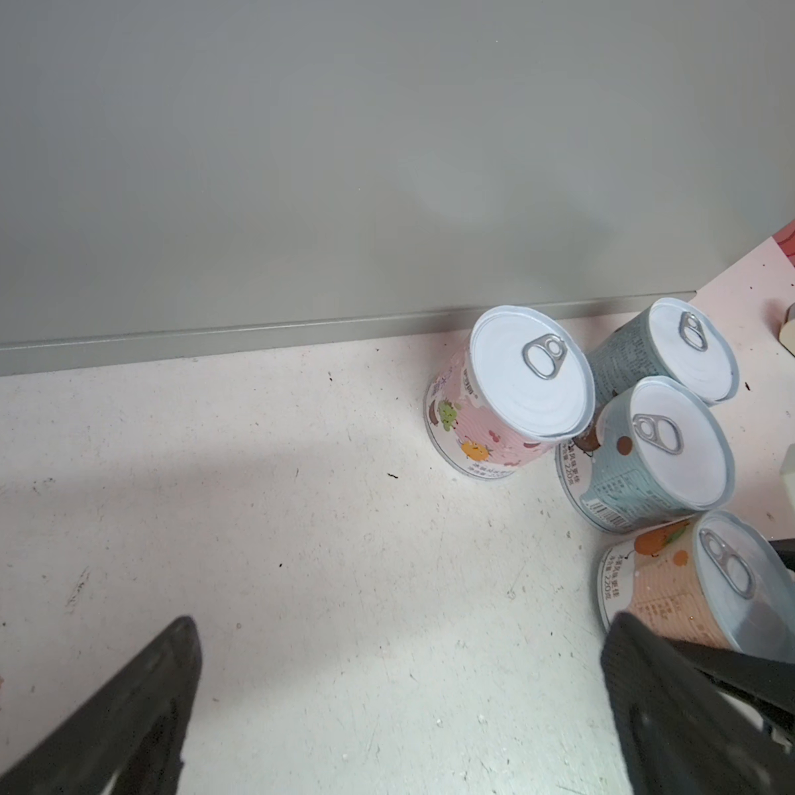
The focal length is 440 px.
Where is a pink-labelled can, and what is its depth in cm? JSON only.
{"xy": [510, 399], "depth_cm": 22.0}
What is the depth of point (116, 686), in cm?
7.5
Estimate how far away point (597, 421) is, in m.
0.267
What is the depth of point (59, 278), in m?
0.166
